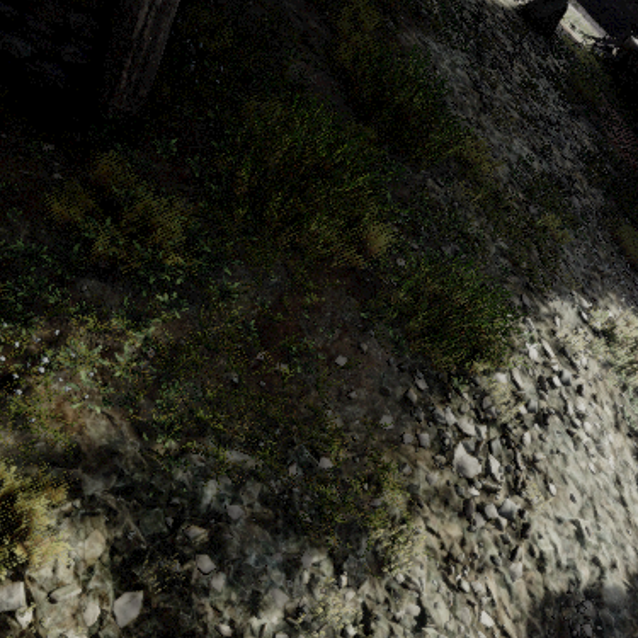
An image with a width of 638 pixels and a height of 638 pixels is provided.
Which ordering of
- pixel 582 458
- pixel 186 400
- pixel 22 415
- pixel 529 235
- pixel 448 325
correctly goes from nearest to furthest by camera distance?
pixel 22 415 < pixel 186 400 < pixel 448 325 < pixel 582 458 < pixel 529 235

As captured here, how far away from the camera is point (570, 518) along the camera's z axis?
555cm

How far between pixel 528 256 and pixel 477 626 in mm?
5287

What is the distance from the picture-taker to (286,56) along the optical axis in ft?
23.5

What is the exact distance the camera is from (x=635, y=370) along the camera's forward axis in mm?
7857

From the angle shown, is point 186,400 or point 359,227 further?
point 359,227

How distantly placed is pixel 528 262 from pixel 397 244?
267 centimetres

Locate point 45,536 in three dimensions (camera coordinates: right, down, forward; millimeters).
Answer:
(-1619, 1287, 2928)

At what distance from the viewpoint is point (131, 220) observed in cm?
463

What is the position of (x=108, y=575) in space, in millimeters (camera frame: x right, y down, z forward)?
(-1304, 1588, 3087)

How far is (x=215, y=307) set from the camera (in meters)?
4.64

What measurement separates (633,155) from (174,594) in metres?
15.8

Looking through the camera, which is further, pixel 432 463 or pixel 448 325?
pixel 448 325

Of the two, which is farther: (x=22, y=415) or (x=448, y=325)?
(x=448, y=325)

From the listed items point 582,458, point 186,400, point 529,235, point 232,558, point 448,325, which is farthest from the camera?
point 529,235

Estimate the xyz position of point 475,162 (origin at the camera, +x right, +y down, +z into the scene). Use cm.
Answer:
(224, -226, 871)

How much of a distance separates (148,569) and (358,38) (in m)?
7.61

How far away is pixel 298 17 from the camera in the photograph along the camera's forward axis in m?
8.05

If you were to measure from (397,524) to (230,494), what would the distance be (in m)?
1.45

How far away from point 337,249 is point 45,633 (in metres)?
3.93

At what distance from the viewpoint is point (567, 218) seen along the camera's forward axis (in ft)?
31.9

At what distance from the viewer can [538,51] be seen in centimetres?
1476

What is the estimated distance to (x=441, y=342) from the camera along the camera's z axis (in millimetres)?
5783
